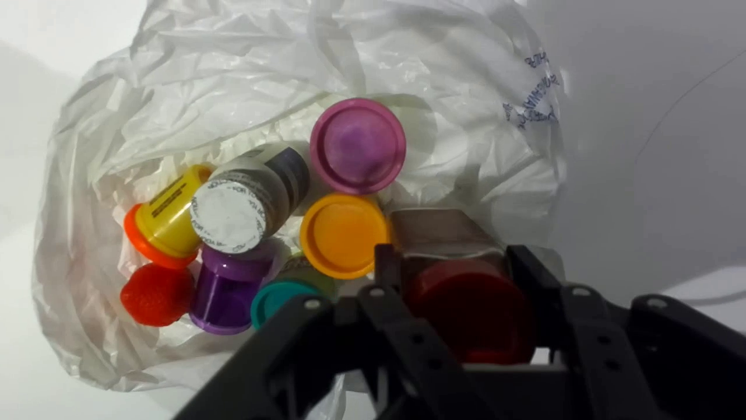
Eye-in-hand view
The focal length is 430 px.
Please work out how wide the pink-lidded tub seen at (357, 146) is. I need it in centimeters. The pink-lidded tub seen at (357, 146): about 5.0 cm.
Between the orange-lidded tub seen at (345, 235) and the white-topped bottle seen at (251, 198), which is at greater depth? The orange-lidded tub is deeper.
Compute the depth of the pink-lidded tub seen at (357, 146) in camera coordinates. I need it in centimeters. Depth: 22.6 cm.
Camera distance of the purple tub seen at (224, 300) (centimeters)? I'd estimate 28.2 cm.
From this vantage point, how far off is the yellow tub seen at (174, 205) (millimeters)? The camera is 259 mm from the yellow tub seen at (174, 205).
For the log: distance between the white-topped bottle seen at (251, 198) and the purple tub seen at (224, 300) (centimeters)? roughly 10.8 cm
